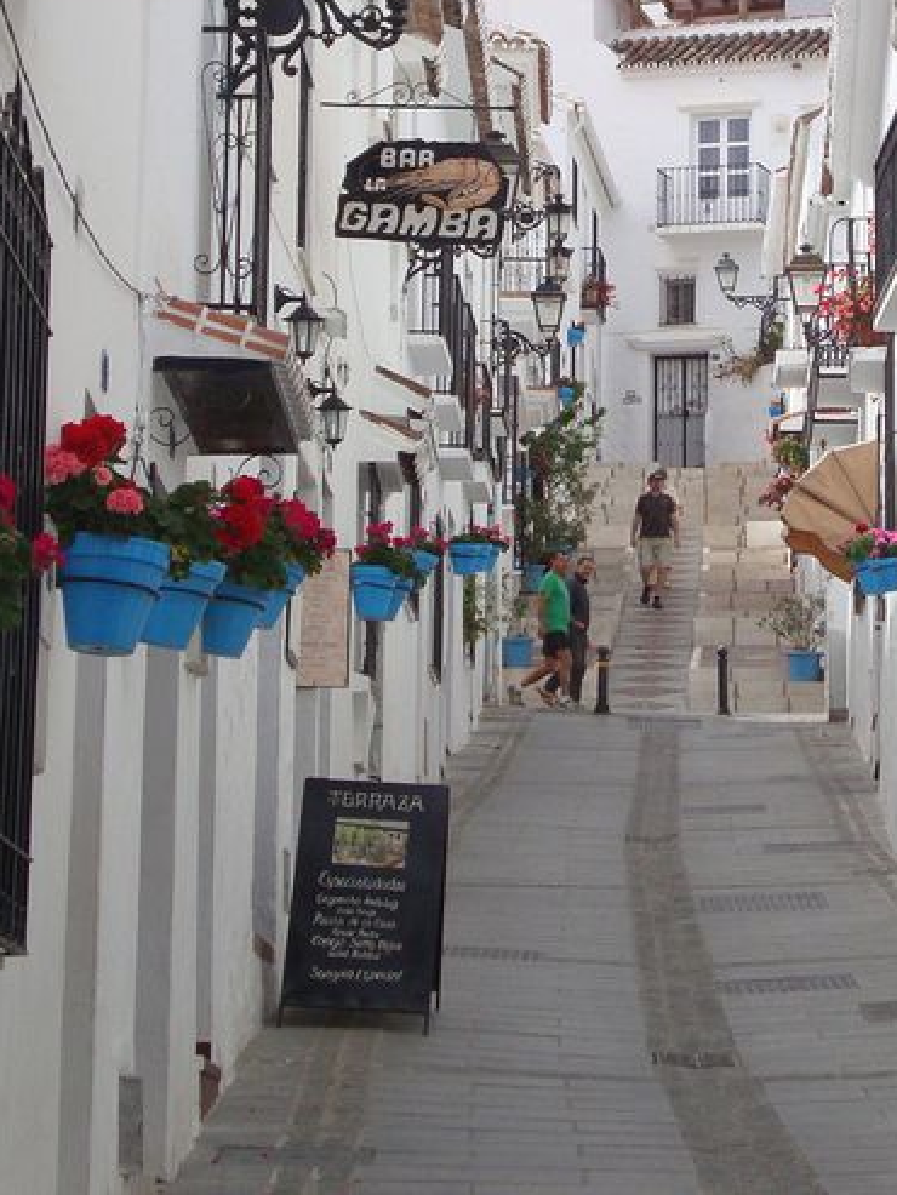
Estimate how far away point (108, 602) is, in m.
8.867
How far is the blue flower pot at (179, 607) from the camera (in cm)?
1004.7
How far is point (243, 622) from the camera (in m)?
11.414
